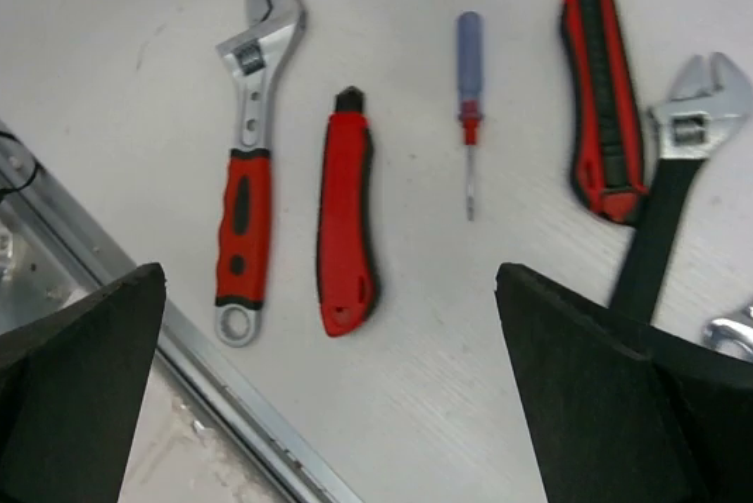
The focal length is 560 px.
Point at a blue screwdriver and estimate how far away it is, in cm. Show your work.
Pixel: (470, 71)
Endpoints: (470, 11), (470, 219)
Apparent span = 219 - 11 = 208 px
Physical span: about 12.9 cm
Depth = focal length * physical span / apparent span = 560 * 12.9 / 208 = 34.7 cm
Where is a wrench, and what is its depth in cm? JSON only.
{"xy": [742, 330], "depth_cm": 28.6}
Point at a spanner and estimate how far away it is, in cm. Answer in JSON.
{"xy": [254, 55], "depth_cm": 38.7}
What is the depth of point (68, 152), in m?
0.444
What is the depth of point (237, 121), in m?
0.387
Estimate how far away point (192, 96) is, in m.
0.413
